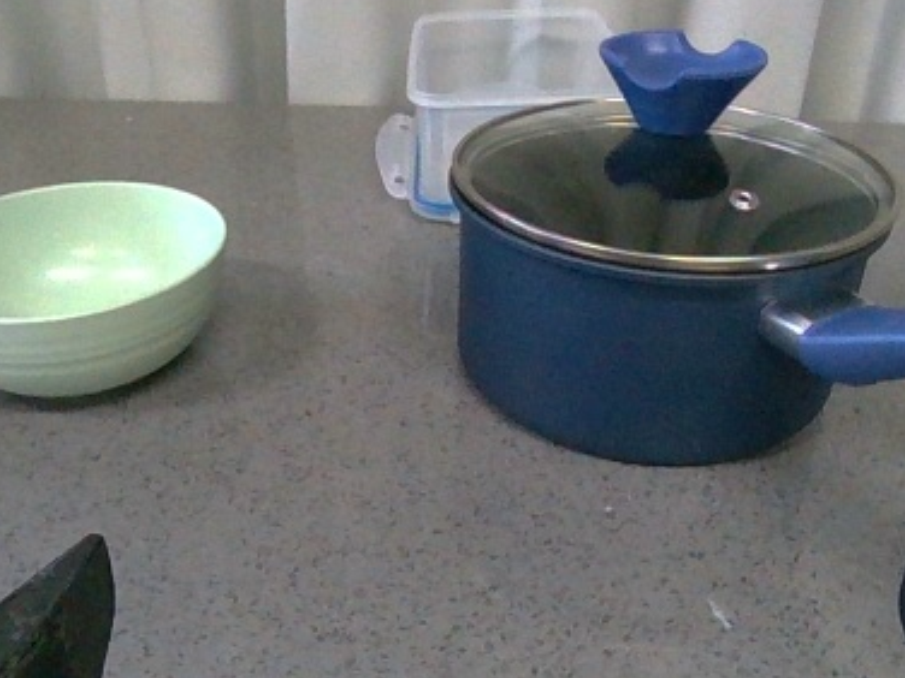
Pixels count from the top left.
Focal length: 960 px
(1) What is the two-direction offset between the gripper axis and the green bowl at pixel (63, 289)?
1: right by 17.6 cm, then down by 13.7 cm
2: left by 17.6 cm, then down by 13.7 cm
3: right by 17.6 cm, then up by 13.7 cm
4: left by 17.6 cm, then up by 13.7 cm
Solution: 2
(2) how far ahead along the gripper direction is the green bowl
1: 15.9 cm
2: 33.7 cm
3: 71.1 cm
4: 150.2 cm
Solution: 2
